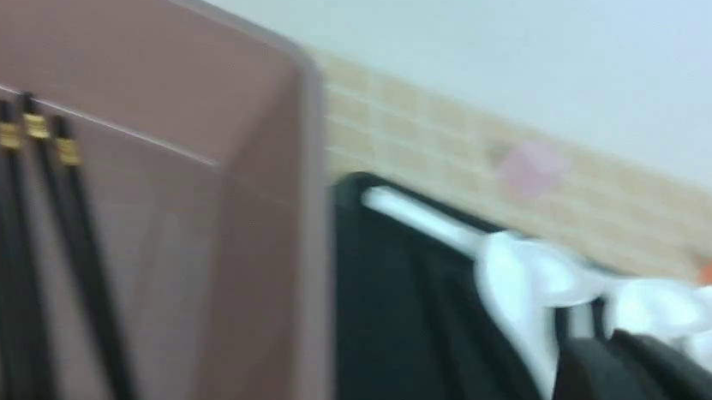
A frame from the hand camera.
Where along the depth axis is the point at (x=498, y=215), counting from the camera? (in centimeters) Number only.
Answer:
61
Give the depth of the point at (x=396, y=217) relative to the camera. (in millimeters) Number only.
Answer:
536
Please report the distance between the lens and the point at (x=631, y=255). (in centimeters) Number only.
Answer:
67
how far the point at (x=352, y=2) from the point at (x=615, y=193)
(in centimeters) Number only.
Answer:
31
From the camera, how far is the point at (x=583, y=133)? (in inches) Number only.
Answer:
30
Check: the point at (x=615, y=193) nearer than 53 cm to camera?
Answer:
no
